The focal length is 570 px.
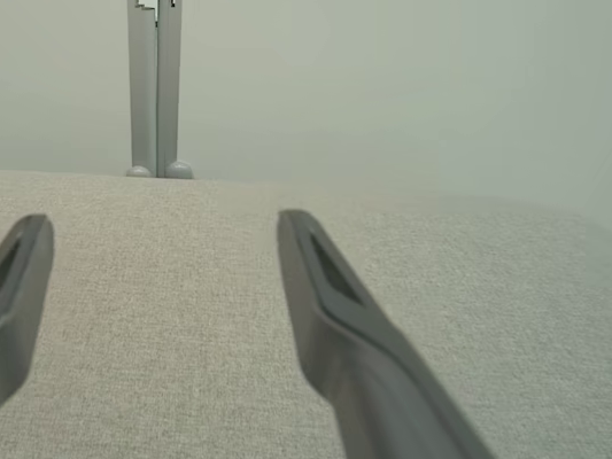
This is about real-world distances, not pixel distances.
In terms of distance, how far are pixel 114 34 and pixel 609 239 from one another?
0.56 meters

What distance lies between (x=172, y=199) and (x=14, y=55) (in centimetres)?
41.1

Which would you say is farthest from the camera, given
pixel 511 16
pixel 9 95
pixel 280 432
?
pixel 511 16

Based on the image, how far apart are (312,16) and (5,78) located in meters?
0.42

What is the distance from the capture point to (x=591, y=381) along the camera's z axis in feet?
1.12

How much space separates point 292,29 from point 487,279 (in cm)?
44.7

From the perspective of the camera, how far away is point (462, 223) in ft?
1.59

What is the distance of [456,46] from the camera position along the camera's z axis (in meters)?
0.78

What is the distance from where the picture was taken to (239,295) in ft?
1.12

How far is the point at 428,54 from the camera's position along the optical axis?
77.3 centimetres

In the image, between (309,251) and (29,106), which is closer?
(309,251)

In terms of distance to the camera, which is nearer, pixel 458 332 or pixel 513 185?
pixel 458 332

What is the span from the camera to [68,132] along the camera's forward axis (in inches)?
28.98

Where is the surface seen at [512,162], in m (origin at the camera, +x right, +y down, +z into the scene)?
(0.276, -0.095, 0.872)

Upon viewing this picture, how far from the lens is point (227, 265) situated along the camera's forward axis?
0.37m

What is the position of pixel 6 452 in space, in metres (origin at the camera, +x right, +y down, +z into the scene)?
(-0.124, 0.097, 0.223)

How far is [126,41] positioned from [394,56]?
34.6 centimetres

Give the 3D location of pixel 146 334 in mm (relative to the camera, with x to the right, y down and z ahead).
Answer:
(-83, 57, 297)

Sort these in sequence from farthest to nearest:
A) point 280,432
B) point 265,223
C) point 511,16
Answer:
point 511,16
point 265,223
point 280,432

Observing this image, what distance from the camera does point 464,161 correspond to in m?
0.86

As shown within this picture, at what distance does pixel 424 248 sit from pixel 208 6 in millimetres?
443

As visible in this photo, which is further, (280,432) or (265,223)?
(265,223)

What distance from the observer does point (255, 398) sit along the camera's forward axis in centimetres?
27.8
